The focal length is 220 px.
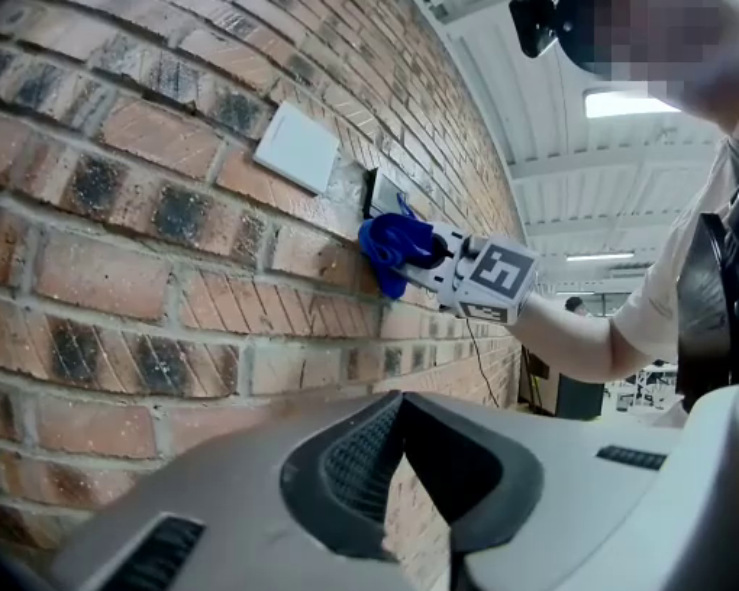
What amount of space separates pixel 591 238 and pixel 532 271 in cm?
423.8

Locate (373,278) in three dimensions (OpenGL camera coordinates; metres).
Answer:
(0.005, 0.024, -0.317)

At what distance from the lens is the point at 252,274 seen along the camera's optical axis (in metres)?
0.20

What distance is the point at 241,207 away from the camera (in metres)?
0.18

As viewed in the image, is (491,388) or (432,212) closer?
(432,212)

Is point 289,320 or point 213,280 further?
point 289,320

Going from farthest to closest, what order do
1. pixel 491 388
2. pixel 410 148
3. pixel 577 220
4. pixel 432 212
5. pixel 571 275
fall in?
pixel 571 275
pixel 577 220
pixel 491 388
pixel 432 212
pixel 410 148

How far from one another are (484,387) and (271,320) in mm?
898

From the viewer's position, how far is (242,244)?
0.19m

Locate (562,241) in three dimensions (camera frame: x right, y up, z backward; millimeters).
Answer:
(3256, 904, -2801)

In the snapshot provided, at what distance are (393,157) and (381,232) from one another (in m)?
0.20

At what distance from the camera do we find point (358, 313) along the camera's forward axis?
0.30 metres

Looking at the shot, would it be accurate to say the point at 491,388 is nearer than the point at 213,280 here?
No

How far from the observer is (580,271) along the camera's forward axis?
136.82 inches

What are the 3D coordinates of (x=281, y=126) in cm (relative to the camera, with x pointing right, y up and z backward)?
(-10.0, 17.9, -19.4)

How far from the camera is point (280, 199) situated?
0.698 feet

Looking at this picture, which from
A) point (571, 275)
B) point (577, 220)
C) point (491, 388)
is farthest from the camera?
point (571, 275)

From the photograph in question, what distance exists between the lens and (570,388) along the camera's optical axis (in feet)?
2.81

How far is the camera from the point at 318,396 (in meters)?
0.25

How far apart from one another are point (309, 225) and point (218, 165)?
11.1 centimetres

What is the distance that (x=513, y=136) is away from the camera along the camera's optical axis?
140.5cm

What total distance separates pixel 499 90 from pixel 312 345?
6.494 feet

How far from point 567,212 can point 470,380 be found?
10.614 feet
